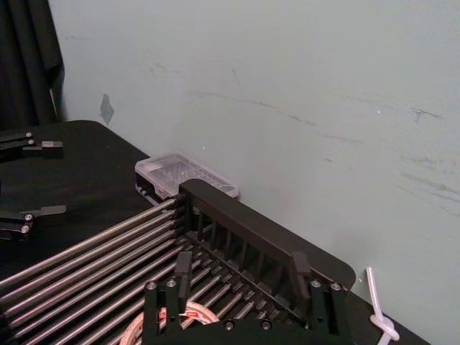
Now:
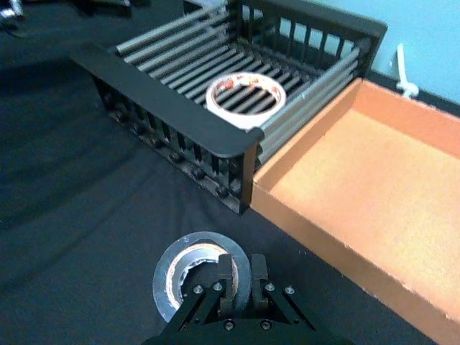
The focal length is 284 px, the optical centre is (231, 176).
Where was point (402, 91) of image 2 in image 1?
[380, 330]
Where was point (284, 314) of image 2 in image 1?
on the gripper
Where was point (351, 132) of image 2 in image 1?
out of view
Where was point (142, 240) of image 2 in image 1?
out of view
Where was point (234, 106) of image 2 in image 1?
out of view
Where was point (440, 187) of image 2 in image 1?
out of view
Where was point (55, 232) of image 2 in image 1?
out of view
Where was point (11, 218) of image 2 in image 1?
out of view
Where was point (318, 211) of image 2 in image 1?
out of view
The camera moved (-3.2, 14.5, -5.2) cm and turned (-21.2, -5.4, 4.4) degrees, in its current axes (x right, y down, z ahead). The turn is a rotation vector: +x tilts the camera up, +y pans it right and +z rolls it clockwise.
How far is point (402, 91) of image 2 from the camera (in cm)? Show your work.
In image 1: (380, 330)
Lens distortion: small
Corrected for the turn = (380, 330) rotated by (21.2, 5.4, -4.4) degrees = (404, 205)
Disparity in y = 205 - 91 = 114 px
Pixels from centre = 205 - 176 = 29 px
Depth = (focal length · move down - pixels from centre · move ahead) / disparity = (284 · 14.5 - 29 · (-5.2)) / 114 = (4118 - (-150.8)) / 114 = 4268.8 / 114 = 37.4 cm
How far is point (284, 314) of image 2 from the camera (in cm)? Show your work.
In image 1: it moves with the camera, so can't triangulate
Estimated depth ≈ 14.1 cm
